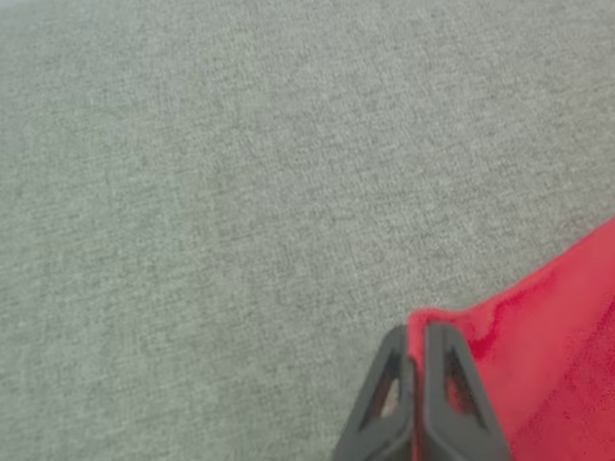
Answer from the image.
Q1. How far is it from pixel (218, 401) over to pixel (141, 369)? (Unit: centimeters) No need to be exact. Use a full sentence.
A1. Measured in 3D, the distance from pixel (218, 401) to pixel (141, 369) is 2 centimeters.

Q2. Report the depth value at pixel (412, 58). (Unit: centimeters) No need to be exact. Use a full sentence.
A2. In camera coordinates, pixel (412, 58) has a depth of 18 centimeters.

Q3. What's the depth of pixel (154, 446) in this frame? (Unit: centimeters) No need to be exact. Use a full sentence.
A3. In this image, the depth of pixel (154, 446) is roughly 13 centimeters.

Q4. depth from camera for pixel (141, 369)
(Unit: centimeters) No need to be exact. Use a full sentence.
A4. Seen from the camera, pixel (141, 369) lies at a depth of 14 centimeters.

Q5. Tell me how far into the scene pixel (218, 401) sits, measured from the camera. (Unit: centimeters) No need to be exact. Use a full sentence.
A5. The camera is separated from pixel (218, 401) by 13 centimeters.

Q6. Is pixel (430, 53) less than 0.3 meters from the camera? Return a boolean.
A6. true

